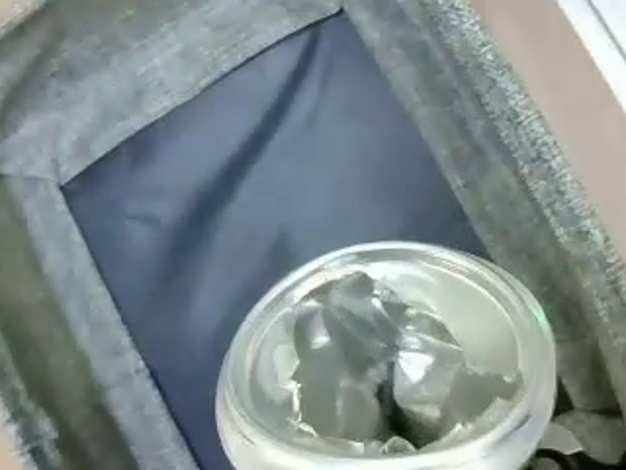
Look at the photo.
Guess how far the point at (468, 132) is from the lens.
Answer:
29.4 centimetres.
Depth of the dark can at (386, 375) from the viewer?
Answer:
10.2 centimetres.
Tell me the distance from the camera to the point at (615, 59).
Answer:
42.4 centimetres.
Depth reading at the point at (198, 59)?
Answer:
31.2 centimetres.
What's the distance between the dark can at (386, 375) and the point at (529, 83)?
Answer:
23.3 centimetres.
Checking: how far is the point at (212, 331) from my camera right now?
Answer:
31.6 centimetres.
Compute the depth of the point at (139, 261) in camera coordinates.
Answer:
32.2 centimetres.
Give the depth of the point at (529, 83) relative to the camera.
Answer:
30.1 centimetres.
